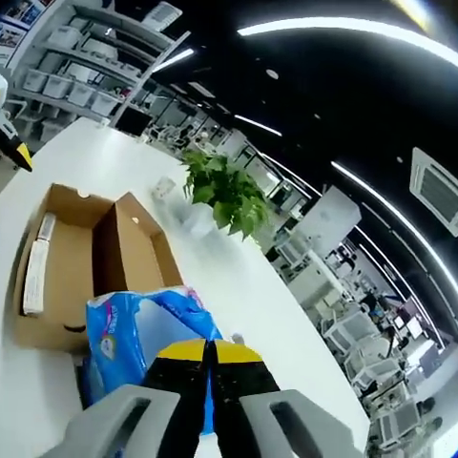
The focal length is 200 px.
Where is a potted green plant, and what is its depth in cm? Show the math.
Position in the image: (223, 186)
Edge pixels: (209, 204), (243, 169)
Size in the image = √((243 - 209)² + (204 - 169)²) = 49 px
Physical size ≈ 16.3 cm
Depth = focal length × physical size / size in the image = 200 × 16.3 / 49 = 66.5 cm
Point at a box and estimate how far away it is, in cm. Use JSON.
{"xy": [109, 247], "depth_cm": 33.6}
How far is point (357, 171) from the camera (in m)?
3.260
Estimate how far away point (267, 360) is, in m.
0.453
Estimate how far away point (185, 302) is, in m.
0.151
